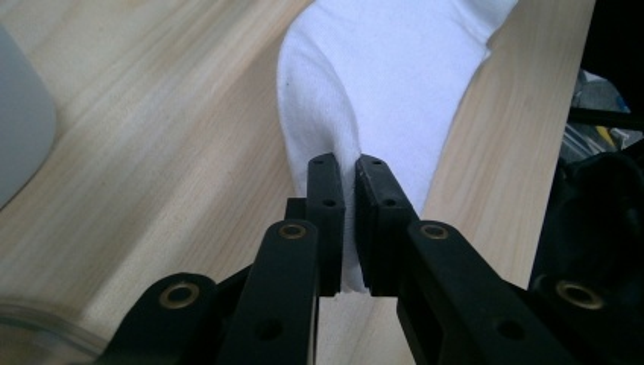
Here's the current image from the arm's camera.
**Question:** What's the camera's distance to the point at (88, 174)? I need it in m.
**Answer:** 0.125m

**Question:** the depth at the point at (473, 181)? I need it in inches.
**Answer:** 7.2in

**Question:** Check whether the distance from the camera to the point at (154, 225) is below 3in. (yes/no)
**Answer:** no

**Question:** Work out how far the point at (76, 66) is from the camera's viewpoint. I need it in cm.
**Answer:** 13.3cm

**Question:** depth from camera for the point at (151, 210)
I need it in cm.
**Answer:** 12.9cm

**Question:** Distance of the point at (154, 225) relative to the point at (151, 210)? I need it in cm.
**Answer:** 0.6cm

